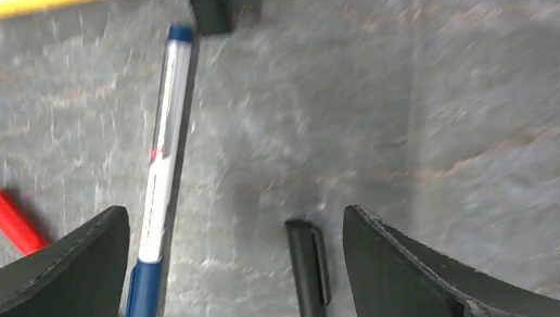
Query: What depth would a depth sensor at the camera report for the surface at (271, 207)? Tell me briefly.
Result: Estimated at 19.8 centimetres.
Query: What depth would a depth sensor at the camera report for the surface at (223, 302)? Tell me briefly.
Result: Estimated at 20.5 centimetres.
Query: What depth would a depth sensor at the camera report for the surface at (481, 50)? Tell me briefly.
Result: Estimated at 18.4 centimetres.
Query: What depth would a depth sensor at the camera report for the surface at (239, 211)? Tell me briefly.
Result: Estimated at 20.0 centimetres.
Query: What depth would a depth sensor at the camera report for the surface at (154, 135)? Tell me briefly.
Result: Estimated at 19.7 centimetres.
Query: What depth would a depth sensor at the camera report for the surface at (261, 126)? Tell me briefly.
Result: Estimated at 19.5 centimetres.
